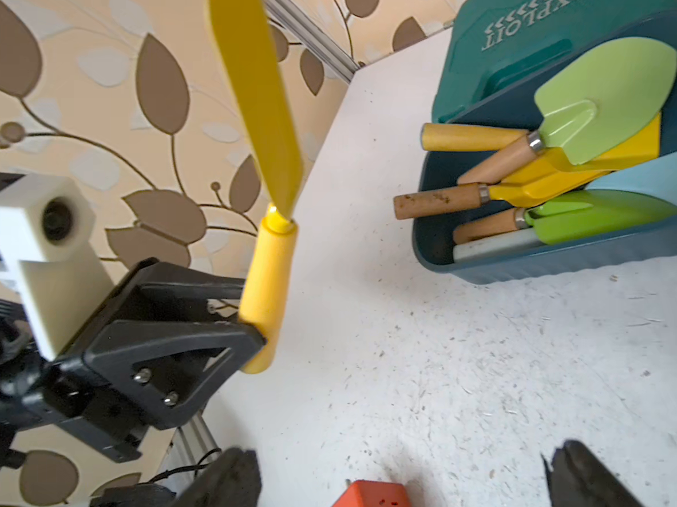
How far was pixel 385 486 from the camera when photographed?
1.053ft

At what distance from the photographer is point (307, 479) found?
0.442 metres

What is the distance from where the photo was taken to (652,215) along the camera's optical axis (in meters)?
0.227

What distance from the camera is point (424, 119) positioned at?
0.526 metres

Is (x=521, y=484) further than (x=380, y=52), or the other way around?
(x=380, y=52)

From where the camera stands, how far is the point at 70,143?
0.678m

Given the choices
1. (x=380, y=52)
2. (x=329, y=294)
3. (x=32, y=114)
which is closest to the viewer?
(x=329, y=294)

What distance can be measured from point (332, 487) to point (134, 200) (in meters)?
0.564

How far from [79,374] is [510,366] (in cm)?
28.0

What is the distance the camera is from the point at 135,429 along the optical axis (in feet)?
0.778

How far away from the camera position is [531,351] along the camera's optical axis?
285 millimetres

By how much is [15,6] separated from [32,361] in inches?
25.02

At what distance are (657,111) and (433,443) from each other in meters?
0.304

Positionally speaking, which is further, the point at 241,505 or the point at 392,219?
the point at 392,219

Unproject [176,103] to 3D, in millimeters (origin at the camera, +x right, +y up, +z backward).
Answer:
(-285, 254, -743)

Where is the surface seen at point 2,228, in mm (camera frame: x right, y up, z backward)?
(-146, 10, -193)

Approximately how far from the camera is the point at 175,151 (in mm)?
748
